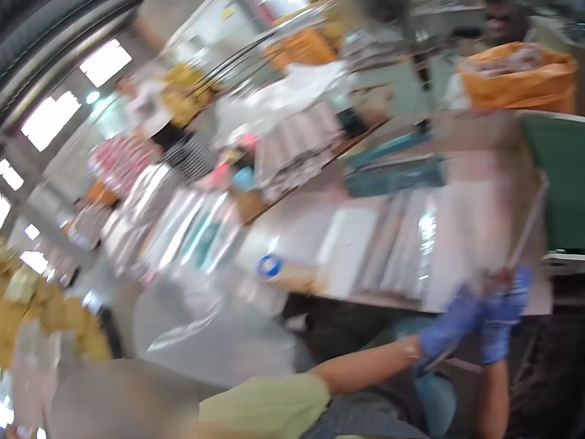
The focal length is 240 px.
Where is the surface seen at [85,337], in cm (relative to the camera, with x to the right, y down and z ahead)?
(-264.1, 158.5, 199.1)

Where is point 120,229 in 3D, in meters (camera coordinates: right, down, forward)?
(-1.544, 0.108, 1.791)

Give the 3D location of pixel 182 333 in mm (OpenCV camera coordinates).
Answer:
(-246, 263, 470)

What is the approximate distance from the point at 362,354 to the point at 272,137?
762 mm

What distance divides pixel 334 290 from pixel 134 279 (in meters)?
1.494

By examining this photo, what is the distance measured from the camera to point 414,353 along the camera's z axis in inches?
10.55

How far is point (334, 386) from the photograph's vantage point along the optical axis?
0.299m

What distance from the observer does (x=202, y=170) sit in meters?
1.315

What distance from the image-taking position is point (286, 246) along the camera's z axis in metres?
0.748

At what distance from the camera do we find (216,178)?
1280 millimetres

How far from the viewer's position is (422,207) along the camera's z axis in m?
0.554

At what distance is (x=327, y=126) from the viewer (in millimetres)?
735

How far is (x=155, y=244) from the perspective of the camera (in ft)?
4.372

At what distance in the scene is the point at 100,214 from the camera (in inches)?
199.92

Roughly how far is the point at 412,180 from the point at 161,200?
167.8 cm
